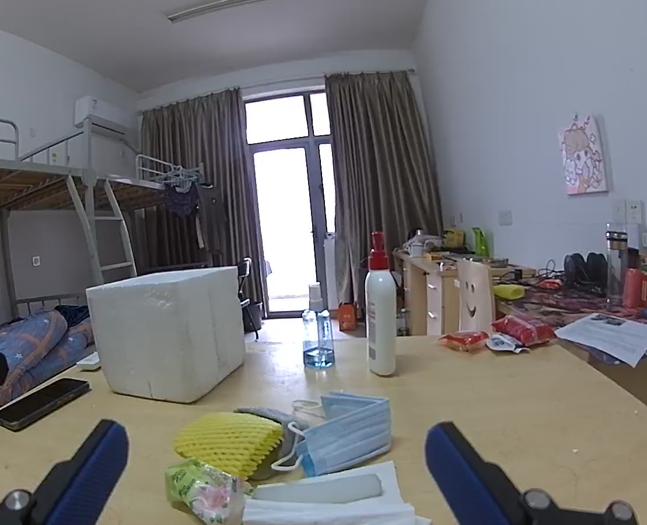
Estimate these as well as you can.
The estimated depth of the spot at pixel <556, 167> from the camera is 138 cm.
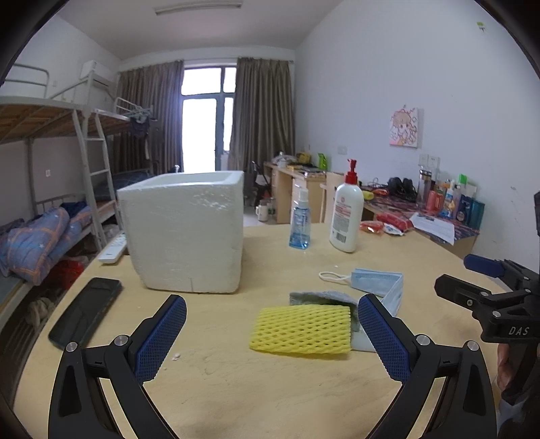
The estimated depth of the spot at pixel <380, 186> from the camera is 132 cm.
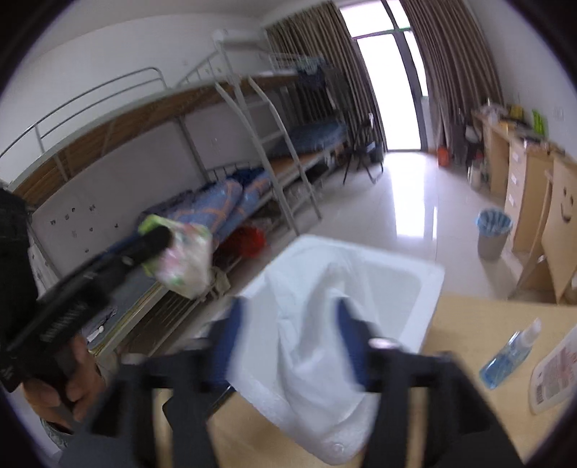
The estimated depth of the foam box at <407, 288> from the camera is 18 cm.
